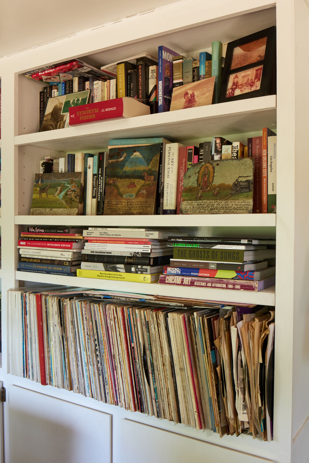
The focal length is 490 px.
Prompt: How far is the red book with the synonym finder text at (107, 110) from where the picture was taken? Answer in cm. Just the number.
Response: 156

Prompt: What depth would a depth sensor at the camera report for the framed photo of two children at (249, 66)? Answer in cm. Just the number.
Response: 141

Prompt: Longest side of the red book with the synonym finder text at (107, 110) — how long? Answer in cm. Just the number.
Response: 25

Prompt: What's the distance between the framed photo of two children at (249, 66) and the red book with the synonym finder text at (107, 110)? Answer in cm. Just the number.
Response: 46

